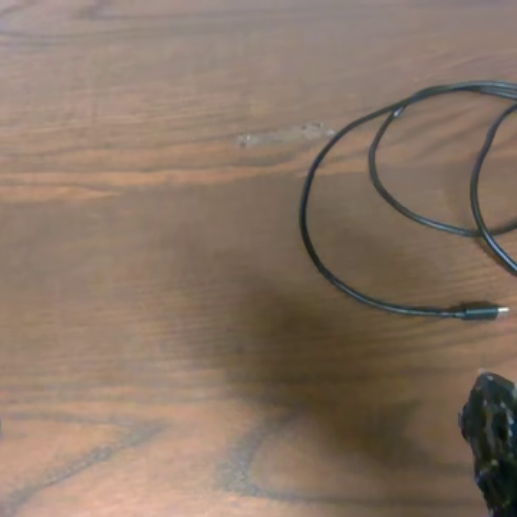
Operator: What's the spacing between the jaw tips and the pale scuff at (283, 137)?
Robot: From the fingertips, the distance to the pale scuff at (283, 137) comes to 13.1 inches.
